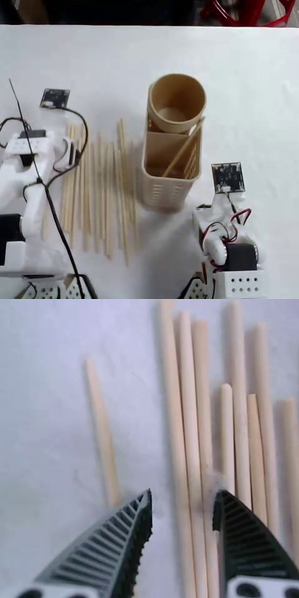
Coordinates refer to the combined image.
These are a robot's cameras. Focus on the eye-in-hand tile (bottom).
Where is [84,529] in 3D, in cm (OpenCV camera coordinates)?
(-3.1, 3.9, 13.7)

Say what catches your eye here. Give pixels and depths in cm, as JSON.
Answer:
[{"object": "lone chopstick", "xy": [101, 433], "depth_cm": 12.7}, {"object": "chopsticks", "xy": [191, 441], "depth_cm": 12.3}]

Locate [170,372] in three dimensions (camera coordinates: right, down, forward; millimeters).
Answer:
(9, -32, 120)

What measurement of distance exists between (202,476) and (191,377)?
44 mm

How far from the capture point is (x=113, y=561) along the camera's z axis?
8.7 cm

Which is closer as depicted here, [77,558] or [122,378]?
[77,558]

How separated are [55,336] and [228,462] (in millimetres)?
92

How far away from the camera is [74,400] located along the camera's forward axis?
0.127m

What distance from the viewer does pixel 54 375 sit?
126mm

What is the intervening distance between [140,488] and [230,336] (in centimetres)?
7.7

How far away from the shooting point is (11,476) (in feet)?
0.446

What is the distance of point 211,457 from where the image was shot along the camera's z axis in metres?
0.124

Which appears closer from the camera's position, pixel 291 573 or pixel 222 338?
pixel 291 573

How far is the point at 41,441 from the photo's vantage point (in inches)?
5.18

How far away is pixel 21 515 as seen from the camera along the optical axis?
5.47 inches

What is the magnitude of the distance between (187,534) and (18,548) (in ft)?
0.270

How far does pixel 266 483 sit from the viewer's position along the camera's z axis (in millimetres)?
123

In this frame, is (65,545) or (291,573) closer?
(291,573)
